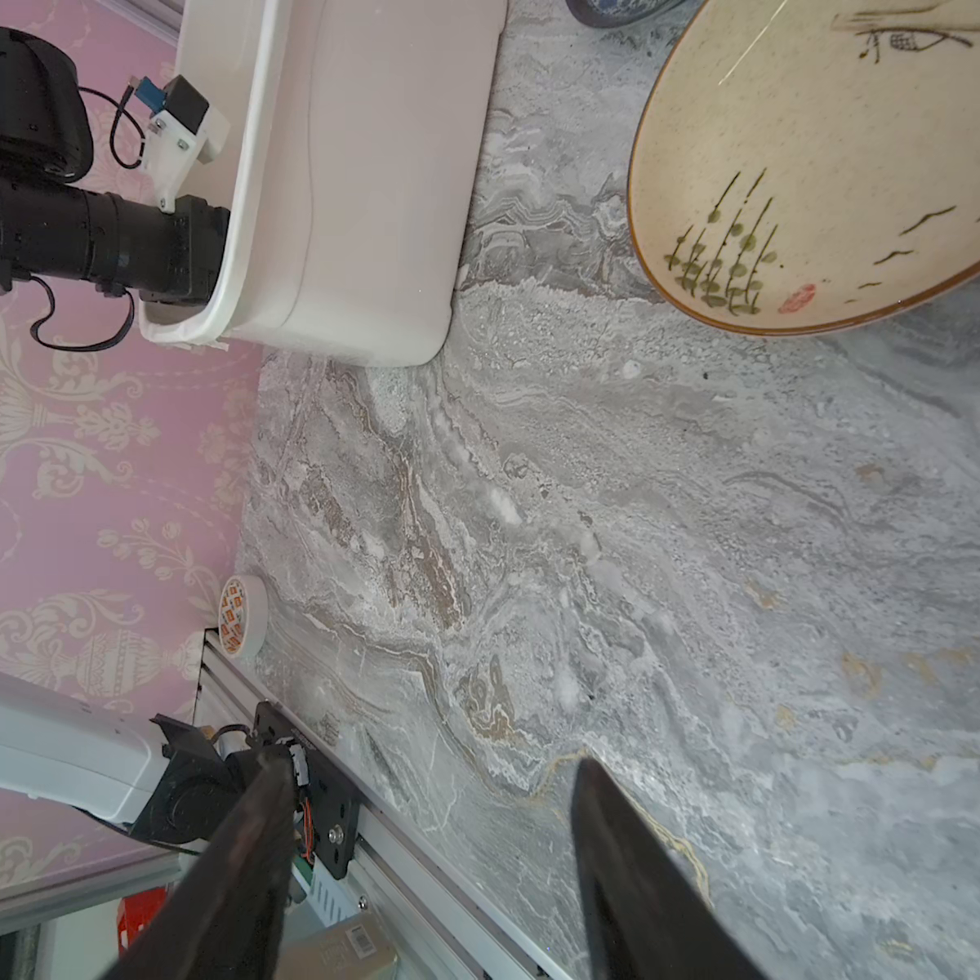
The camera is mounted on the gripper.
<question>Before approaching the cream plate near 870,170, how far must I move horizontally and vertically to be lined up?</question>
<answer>Right by 182 mm; up by 94 mm.</answer>
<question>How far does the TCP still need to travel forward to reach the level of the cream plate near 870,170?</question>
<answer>196 mm.</answer>
